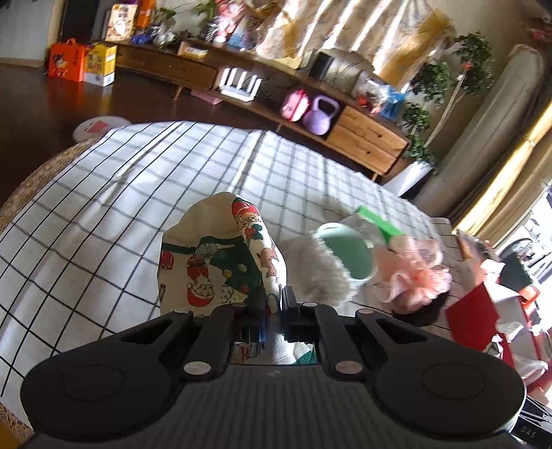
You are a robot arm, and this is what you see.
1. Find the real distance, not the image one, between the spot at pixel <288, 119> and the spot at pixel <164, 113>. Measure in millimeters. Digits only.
783
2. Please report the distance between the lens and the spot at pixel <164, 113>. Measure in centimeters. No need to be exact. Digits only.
138
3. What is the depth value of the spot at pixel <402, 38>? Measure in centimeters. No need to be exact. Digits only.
119
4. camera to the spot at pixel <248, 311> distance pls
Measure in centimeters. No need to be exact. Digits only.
10
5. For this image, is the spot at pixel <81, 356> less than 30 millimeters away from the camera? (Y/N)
N
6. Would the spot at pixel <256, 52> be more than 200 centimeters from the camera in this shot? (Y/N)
N
